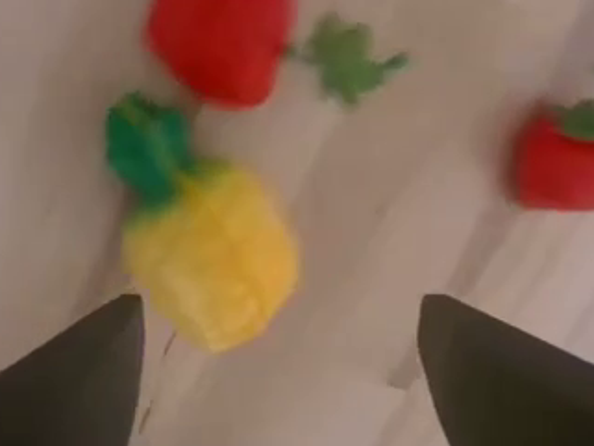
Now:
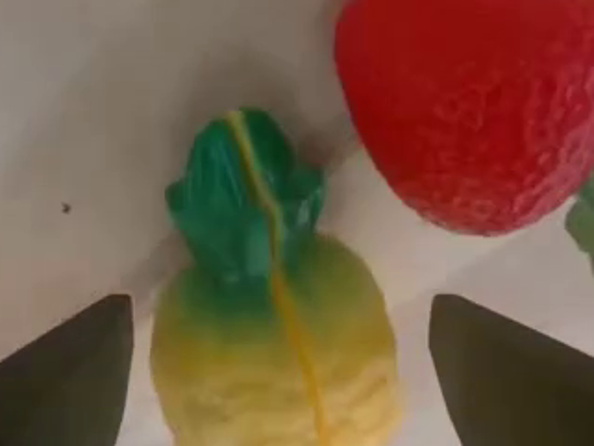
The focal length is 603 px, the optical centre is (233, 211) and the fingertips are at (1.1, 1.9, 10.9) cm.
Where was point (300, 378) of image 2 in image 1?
[206, 217]
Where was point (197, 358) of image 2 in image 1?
[141, 235]
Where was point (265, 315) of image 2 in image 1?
[176, 195]
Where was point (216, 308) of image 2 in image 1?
[146, 204]
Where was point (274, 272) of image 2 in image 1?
[174, 171]
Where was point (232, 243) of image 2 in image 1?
[142, 162]
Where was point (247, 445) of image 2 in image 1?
[189, 273]
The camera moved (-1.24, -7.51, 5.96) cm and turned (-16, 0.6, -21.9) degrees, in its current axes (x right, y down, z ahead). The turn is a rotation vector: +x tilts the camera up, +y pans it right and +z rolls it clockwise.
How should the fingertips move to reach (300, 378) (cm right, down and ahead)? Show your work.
In image 1: (206, 217)
Lens distortion: small
With the camera's turn undone = (206, 217) rotated by (16, -0.6, 21.9) degrees = (231, 36)
Disparity in y = 36 - 378 = -342 px
Pixels from centre = 36 - 211 = -175 px
Depth = (focal length * move down - pixels from centre * move ahead) / disparity = (603 * (-7.51) - (-175) * 5.96) / (-342) = (-4528.53 - (-1043)) / (-342) = -3485.53 / (-342) = 10.2 cm
Right of the camera = (x - centre x) * depth / focal length = (300 - 233) * 10.2 / 603 = 1.1 cm
Down from the camera = (y - centre y) * depth / focal length = (378 - 211) * 10.2 / 603 = 2.8 cm
From the fingertips = (right, down, depth) - fingertips = (1.1, 2.8, 10.2) - (1.1, 1.9, 10.9) = (0.0, 0.9, -0.7) cm
Would closing now pinch that exact spot? yes
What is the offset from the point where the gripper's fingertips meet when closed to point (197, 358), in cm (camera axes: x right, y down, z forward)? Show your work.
In image 1: (141, 235)
Lens distortion: small
With the camera's turn undone = (141, 235) rotated by (16, -0.6, 21.9) degrees = (162, 28)
Disparity in y = 28 - 358 = -330 px
Pixels from centre = 28 - 211 = -183 px
Depth = (focal length * move down - pixels from centre * move ahead) / disparity = (603 * (-7.51) - (-183) * 5.96) / (-330) = (-4528.53 - (-1090.68)) / (-330) = -3437.85 / (-330) = 10.4 cm
Right of the camera = (x - centre x) * depth / focal length = (197 - 233) * 10.4 / 603 = -0.6 cm
Down from the camera = (y - centre y) * depth / focal length = (358 - 211) * 10.4 / 603 = 2.5 cm
From the fingertips = (right, down, depth) - fingertips = (-0.6, 2.5, 10.4) - (1.1, 1.9, 10.9) = (-1.7, 0.6, -0.5) cm
Would closing now pinch that exact spot? yes
